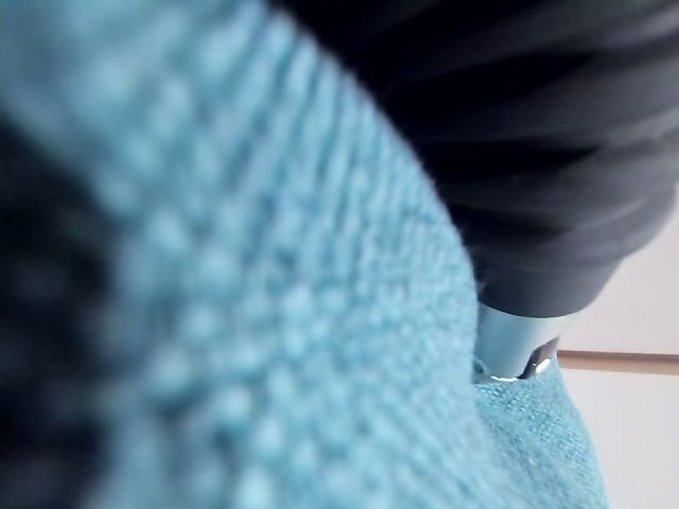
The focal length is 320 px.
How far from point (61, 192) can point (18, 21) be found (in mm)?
40

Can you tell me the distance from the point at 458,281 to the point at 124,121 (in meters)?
0.060

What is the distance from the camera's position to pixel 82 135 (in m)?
0.044

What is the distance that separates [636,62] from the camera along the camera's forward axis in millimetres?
45

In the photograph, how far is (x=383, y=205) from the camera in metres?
0.055

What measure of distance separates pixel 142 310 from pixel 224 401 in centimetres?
1.3

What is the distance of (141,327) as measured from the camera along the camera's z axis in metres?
0.030

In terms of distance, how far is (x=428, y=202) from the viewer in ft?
0.202

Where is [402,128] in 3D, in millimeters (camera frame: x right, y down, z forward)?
(13, -34, 80)

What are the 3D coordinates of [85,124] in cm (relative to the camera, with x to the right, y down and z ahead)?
(-3.8, -2.0, 4.6)

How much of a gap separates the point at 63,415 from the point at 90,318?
0.016 metres

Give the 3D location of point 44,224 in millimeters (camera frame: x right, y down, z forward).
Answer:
(-31, -4, 32)

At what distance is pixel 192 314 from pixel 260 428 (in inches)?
0.62

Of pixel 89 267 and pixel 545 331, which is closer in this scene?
pixel 89 267

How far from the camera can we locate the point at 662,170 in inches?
2.05

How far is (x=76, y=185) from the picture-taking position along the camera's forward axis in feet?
0.127

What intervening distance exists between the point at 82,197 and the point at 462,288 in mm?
61

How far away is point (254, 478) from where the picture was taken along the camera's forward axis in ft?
0.126

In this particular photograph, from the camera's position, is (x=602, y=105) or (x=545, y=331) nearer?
(x=602, y=105)

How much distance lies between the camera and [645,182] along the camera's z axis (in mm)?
53
